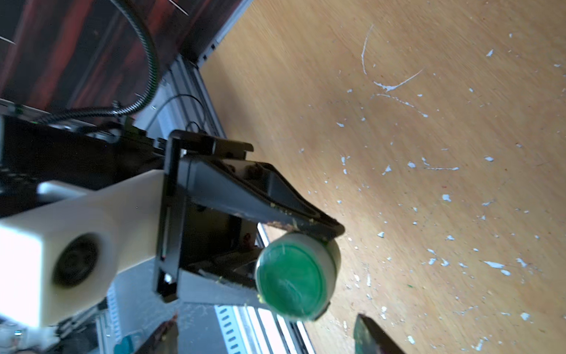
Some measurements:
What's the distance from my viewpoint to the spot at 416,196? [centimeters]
30.7
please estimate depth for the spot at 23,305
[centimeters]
6.6
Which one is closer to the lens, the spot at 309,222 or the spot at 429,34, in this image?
spot at 309,222
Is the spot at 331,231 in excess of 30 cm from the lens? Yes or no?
No.
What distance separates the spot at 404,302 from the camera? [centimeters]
29.6
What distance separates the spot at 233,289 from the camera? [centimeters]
12.7
